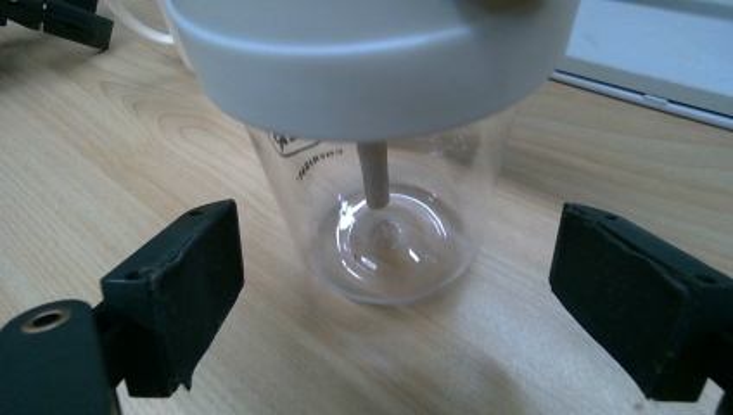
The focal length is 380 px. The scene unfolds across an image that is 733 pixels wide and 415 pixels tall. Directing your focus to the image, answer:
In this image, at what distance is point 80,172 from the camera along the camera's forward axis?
20.0 centimetres

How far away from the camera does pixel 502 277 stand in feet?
0.458

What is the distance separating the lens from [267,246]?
6.24 inches

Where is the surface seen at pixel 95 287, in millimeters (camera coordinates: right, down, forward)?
(-111, 33, 153)

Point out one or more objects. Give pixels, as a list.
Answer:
- jar (389, 199)

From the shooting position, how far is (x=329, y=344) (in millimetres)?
129

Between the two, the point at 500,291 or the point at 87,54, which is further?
the point at 87,54

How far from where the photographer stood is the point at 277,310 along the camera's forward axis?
13.9cm

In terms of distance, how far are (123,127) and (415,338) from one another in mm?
210

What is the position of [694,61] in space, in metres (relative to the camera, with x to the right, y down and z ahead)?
(0.162, -0.072, 0.184)

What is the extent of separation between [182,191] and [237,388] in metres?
0.103

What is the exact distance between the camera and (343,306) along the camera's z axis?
0.454 ft

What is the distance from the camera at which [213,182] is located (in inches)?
7.32

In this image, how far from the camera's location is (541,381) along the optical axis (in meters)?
0.116

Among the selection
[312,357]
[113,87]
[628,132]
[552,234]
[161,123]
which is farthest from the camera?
[113,87]

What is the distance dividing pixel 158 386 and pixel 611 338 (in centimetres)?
8.7

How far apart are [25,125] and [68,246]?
4.91 inches

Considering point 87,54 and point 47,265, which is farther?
point 87,54
